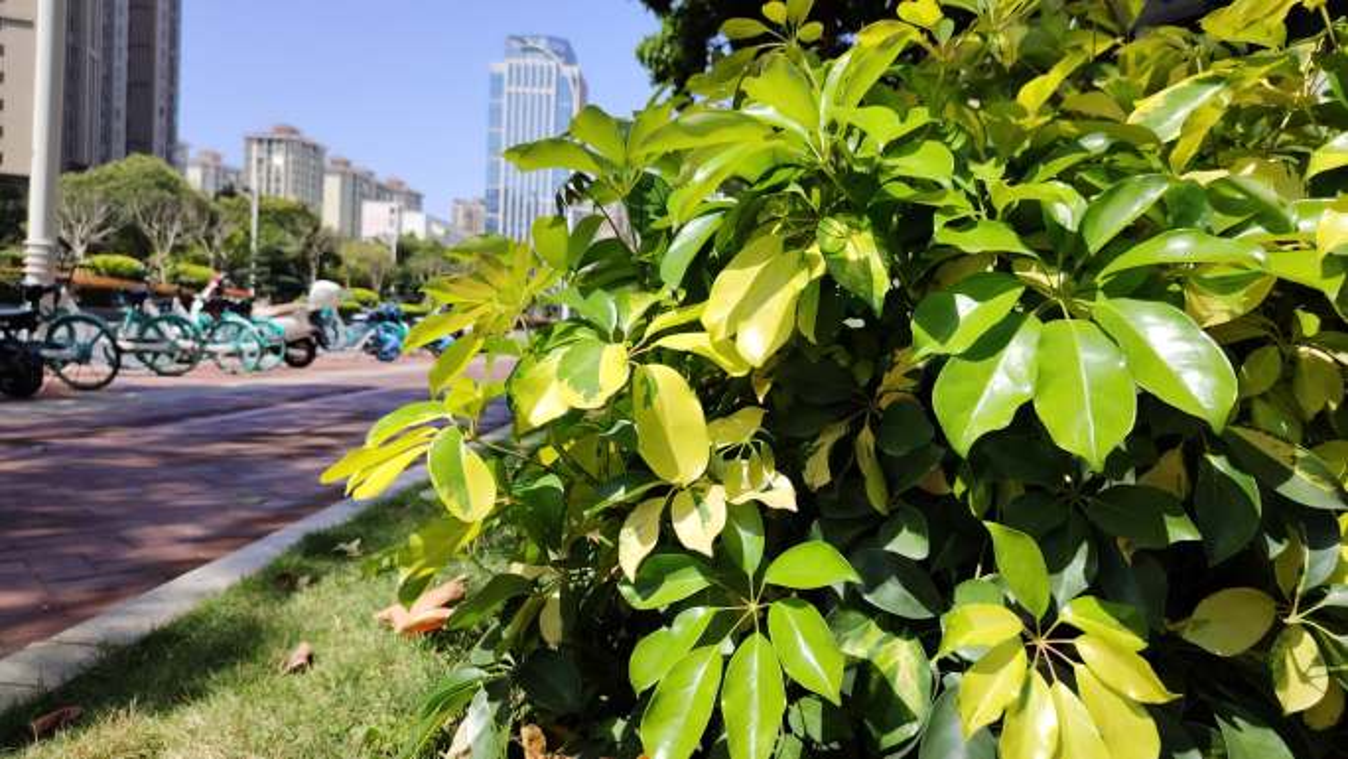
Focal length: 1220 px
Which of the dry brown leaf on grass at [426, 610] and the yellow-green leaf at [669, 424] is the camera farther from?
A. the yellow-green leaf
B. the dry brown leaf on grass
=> B.
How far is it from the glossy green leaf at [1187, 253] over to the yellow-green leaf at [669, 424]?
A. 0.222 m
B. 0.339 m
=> B.
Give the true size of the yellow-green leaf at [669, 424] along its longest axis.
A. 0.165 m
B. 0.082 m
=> B.
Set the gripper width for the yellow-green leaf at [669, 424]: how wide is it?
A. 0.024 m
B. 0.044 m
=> B.
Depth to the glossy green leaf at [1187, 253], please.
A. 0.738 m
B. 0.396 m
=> A.
